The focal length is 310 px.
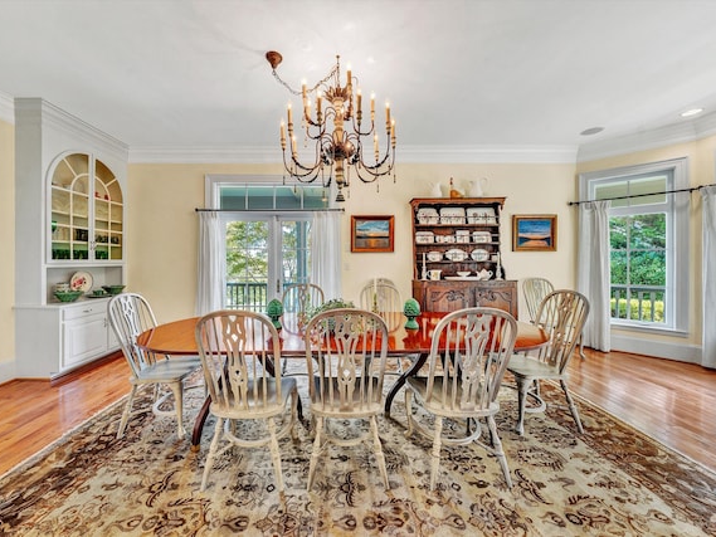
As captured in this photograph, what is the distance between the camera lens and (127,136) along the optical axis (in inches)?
151

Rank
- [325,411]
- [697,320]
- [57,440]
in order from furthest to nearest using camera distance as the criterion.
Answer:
[697,320] > [57,440] > [325,411]

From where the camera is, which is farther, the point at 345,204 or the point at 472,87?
the point at 345,204

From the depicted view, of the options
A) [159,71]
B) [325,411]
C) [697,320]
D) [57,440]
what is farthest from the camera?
[697,320]

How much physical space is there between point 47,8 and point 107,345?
10.7 ft

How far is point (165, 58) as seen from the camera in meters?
2.34

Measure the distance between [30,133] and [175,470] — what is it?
3.61 meters

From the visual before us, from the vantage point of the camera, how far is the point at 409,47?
7.54ft

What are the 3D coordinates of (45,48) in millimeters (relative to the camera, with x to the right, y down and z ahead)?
(-2322, -1636, 2210)

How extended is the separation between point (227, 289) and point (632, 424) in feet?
14.6

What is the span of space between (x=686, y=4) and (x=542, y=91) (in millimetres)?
1029

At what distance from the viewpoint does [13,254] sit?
2.97m

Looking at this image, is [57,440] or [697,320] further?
[697,320]

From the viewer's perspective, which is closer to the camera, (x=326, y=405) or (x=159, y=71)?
(x=326, y=405)

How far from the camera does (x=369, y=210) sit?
14.6 ft

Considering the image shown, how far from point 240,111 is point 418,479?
3.57 m

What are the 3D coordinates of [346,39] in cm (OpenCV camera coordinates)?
(-9, -160, 218)

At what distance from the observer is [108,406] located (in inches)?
99.5

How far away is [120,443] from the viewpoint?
6.64 ft

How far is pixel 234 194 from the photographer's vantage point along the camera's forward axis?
4.47 meters

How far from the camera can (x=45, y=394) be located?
2725 mm

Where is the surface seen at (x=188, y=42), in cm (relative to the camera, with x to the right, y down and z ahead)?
(-122, -162, 217)

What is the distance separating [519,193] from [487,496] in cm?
404
